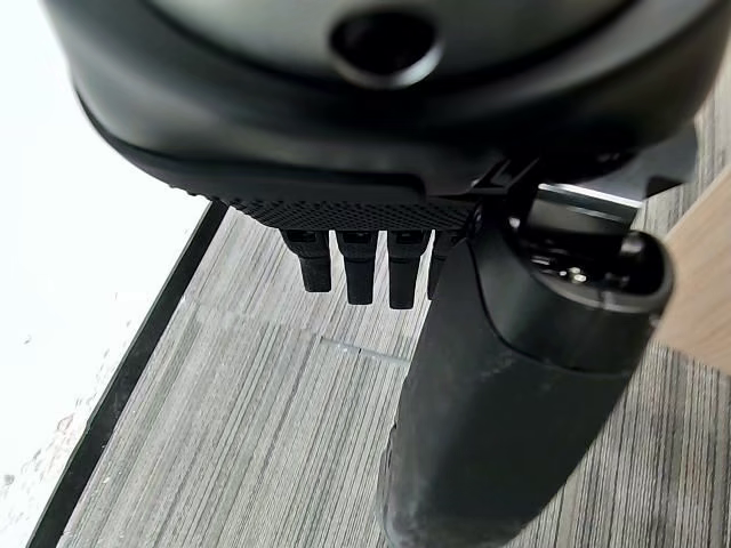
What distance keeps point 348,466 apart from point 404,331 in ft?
0.71

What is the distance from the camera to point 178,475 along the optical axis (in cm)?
54.1

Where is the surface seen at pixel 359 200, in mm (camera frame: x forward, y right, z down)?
(68, -4, -17)

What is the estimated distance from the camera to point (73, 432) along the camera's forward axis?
0.56 meters

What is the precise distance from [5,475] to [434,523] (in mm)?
719

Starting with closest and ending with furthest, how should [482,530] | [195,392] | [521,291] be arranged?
[521,291] → [482,530] → [195,392]

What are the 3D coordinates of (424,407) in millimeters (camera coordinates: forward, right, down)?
(73, 9, 25)

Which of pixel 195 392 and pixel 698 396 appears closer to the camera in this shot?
pixel 698 396

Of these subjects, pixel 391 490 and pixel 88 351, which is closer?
pixel 391 490

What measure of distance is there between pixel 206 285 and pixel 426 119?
71.5 cm

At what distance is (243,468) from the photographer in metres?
0.53

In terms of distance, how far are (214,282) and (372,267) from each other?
609 mm

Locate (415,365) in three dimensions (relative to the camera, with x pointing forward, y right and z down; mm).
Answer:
(79, 8, 18)

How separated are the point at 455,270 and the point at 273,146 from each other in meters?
0.04

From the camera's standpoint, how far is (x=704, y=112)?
63.7 centimetres

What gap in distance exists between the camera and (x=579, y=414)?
0.06 m

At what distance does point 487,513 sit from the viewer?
73 mm

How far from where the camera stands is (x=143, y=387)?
611mm

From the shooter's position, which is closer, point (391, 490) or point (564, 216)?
point (564, 216)

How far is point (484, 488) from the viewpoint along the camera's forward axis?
0.07 meters

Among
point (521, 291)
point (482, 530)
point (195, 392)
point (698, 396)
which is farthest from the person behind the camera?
point (195, 392)

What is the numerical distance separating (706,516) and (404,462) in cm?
56.7

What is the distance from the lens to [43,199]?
47.9 cm
